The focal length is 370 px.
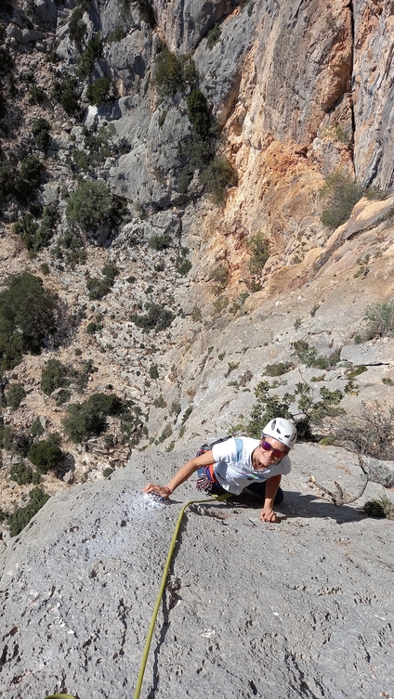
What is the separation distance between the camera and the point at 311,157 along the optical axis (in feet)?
41.9

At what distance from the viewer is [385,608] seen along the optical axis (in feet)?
6.94

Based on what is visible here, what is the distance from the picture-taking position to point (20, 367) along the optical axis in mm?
17014

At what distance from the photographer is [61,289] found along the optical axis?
19.3 metres

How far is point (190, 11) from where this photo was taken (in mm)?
16893

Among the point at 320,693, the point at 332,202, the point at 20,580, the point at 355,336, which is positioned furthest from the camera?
the point at 332,202

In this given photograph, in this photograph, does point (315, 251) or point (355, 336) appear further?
point (315, 251)

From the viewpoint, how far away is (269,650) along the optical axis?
1857mm

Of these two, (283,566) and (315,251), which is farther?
(315,251)

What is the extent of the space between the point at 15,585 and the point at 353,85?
1437 cm

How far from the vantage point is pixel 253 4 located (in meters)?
14.8

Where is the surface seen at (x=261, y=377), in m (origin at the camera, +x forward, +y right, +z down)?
(8.96, 1.57, 0.68)

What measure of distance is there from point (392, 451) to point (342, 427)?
0.75 m

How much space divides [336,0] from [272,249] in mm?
7309

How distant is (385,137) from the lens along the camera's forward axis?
986 centimetres

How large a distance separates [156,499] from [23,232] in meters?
22.0

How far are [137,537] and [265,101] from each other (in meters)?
15.9

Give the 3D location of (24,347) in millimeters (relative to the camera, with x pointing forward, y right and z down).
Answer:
(17531, -8222, -90)

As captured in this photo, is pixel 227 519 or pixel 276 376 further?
pixel 276 376

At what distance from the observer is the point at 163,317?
17486 mm

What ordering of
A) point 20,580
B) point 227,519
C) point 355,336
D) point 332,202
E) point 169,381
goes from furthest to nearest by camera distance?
point 169,381 > point 332,202 > point 355,336 > point 227,519 > point 20,580

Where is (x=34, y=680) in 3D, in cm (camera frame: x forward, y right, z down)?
(164, -73, 148)

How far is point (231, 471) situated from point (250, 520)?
44 cm
